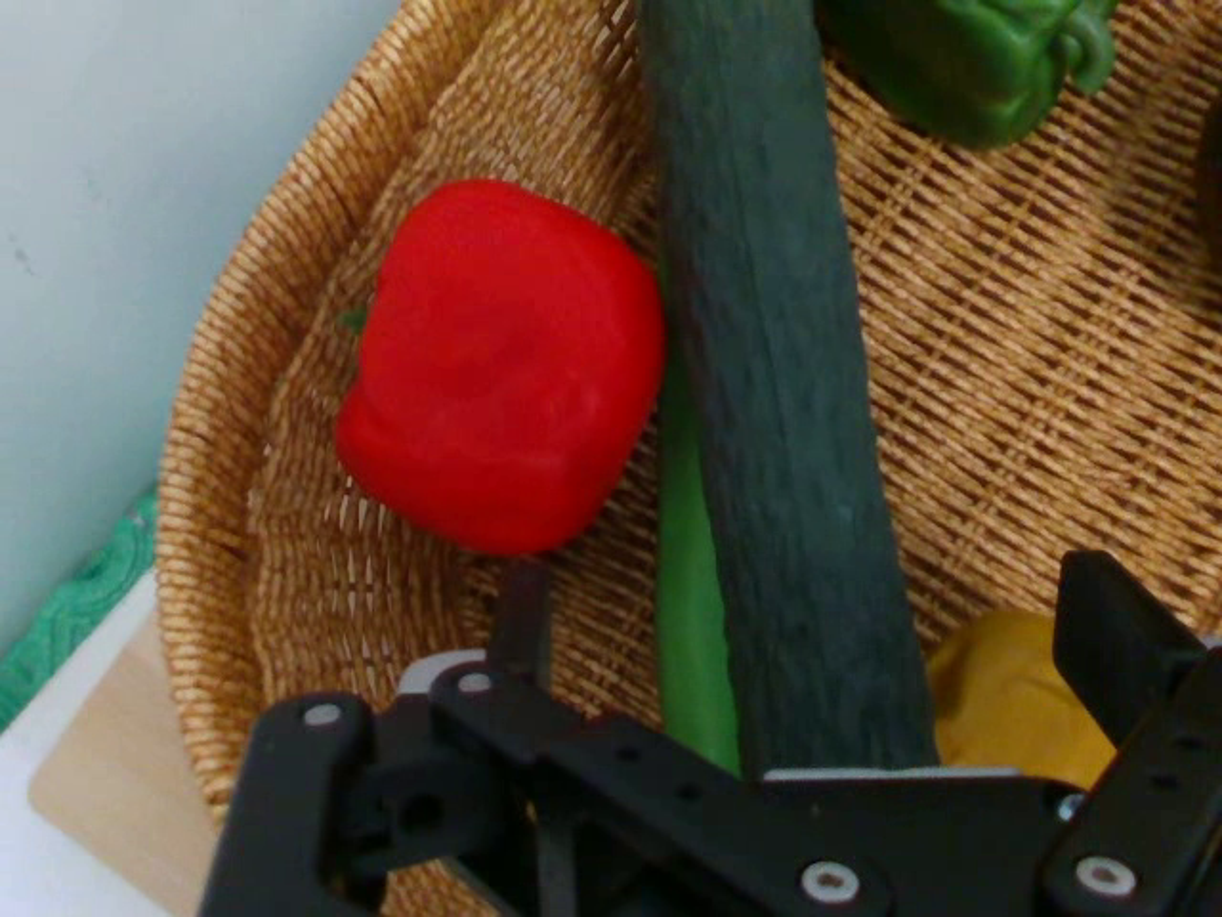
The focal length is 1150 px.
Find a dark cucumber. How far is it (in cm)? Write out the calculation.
Pixel: (776, 383)
Opposite edges: (691, 398), (868, 369)
Apparent size = √((868 - 691)² + (398 - 369)²) = 179 px
Physical size ≈ 3.4 cm
Depth = focal length · physical size / apparent size = 1150 · 3.4 / 179 = 21.8 cm
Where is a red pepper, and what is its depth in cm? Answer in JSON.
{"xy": [501, 363], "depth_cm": 22.9}
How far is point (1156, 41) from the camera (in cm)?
30.3
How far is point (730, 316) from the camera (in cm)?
22.3
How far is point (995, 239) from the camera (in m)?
0.294
